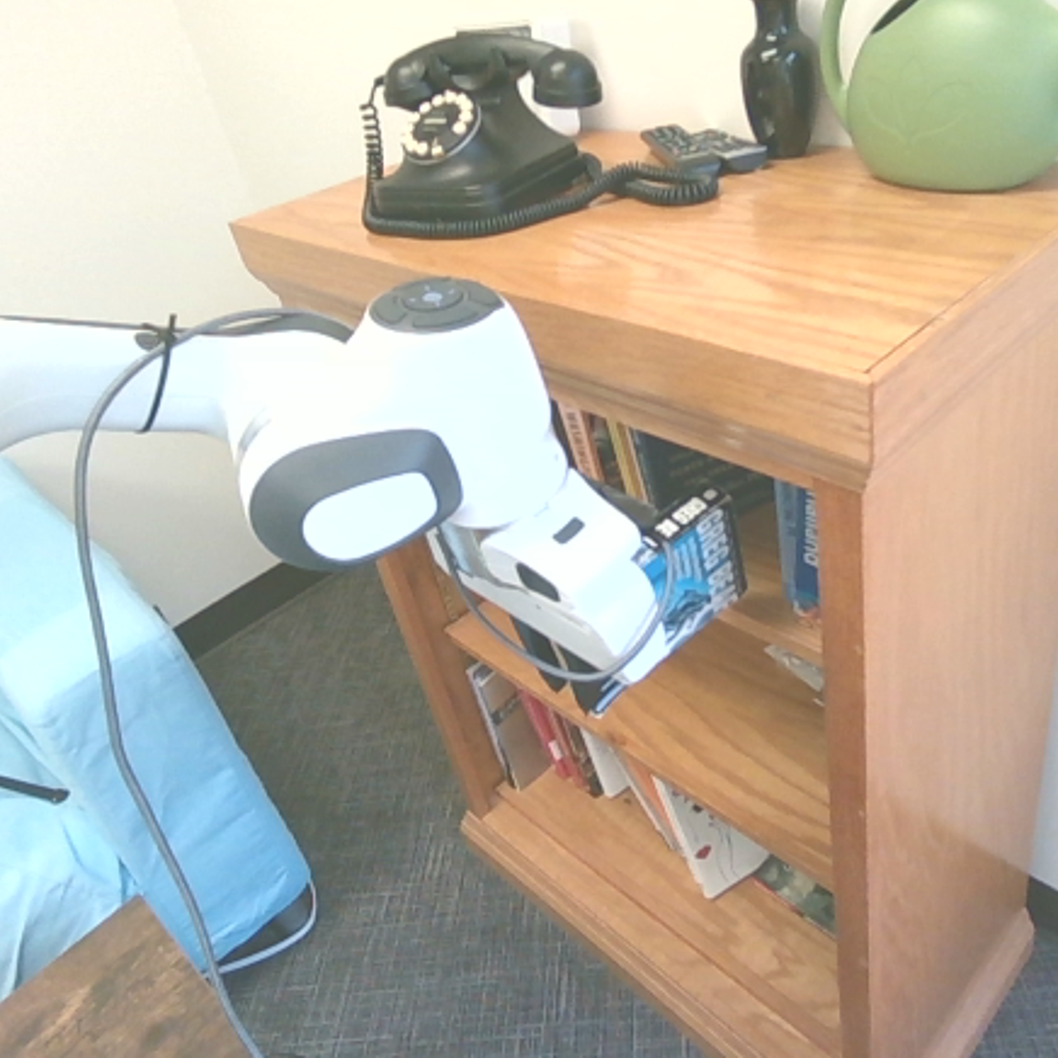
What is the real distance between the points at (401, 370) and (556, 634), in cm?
22.1
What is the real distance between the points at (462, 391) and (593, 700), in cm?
29.8
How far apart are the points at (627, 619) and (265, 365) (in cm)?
25.6
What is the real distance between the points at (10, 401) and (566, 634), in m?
0.333
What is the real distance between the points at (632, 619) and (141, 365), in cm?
31.2
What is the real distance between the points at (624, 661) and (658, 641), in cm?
2.9
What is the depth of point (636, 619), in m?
0.576
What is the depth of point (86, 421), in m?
0.531
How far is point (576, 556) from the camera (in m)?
0.555
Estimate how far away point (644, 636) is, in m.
0.583
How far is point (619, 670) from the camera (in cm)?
58.6
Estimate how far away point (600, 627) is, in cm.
56.0
